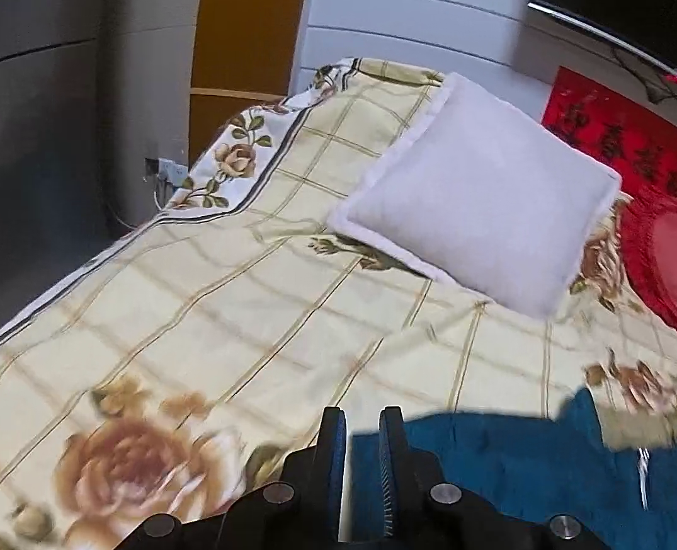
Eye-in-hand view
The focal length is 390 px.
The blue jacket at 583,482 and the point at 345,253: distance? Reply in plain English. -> Roughly 44.8 cm in a straight line.
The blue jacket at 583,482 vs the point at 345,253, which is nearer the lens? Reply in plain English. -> Looks like the blue jacket at 583,482.
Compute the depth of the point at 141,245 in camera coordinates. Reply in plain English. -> It's roughly 46.6 cm from the lens.
